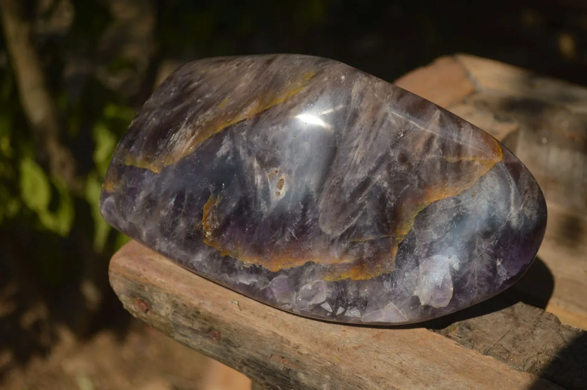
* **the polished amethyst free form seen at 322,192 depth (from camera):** 0.327 metres
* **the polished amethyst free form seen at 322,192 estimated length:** 0.150 metres
